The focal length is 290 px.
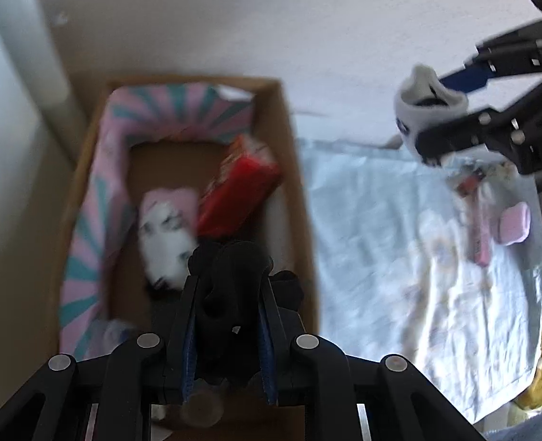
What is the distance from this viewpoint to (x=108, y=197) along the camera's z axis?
230 millimetres

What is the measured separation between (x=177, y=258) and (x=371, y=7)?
0.929 ft

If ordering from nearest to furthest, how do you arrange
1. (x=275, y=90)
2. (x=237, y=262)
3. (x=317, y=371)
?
(x=317, y=371)
(x=237, y=262)
(x=275, y=90)

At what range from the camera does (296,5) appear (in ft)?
0.690

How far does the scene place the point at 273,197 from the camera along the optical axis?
0.260 meters

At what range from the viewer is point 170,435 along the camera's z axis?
195 millimetres

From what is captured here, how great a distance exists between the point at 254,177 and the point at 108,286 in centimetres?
17.2

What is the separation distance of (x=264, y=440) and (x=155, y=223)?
0.217m

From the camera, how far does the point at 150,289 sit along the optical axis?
245 millimetres

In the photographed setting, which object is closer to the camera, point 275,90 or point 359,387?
point 359,387

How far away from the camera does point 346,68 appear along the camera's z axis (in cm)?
26.5

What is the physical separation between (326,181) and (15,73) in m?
0.387

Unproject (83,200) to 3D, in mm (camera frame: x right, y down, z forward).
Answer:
(-157, -18, 213)

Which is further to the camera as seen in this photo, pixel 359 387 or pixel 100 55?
pixel 100 55

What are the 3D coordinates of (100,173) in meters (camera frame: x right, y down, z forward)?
(-0.149, -0.043, 0.227)

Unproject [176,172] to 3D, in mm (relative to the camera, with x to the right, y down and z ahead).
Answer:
(-107, -55, 322)

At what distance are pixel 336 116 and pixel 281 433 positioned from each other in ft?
1.094

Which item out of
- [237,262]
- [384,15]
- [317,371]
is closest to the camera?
[317,371]

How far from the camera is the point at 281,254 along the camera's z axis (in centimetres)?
24.0

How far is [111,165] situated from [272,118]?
0.162m

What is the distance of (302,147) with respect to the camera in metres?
0.365

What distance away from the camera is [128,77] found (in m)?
0.251
